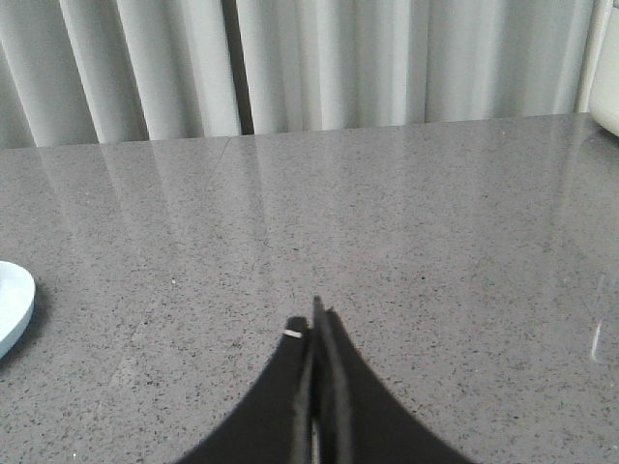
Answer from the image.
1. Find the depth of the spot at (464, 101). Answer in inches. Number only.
30.9
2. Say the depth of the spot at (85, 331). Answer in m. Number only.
0.380
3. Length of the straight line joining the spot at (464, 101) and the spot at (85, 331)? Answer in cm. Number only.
65.9
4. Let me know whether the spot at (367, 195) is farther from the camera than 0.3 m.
Yes.
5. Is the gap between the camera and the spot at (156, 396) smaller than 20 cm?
No.
